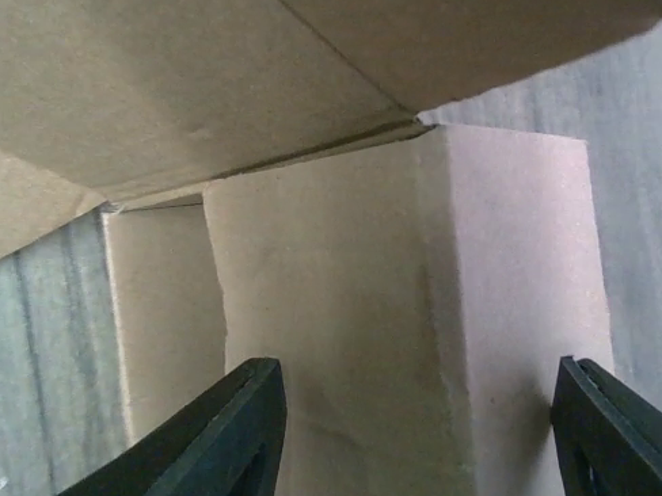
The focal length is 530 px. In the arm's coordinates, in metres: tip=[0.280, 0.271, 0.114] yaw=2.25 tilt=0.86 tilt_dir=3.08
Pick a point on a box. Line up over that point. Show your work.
Box: pixel (413, 323)
Going straight down, the gripper lands at: (418, 390)
Gap right in the picture ~ -0.012 m
Gap up in the picture ~ 0.014 m
Picture right, in the arm's axes = (cos(yaw), sin(yaw)) = (cos(2.25), sin(2.25)) = (-0.628, 0.778)
Picture up, in the arm's axes = (-sin(yaw), cos(yaw)) = (-0.778, -0.628)
Move = gap right * picture right + gap up * picture up = -0.012 * (-0.628, 0.778) + 0.014 * (-0.778, -0.628) = (-0.003, -0.018) m
New position = tip + move = (0.280, 0.271) + (-0.003, -0.018) = (0.277, 0.253) m
Distance to move = sqrt((-0.003)**2 + (-0.018)**2) = 0.018 m
Already lined up (within 0.02 m)? 0.018 < 0.02, so yes
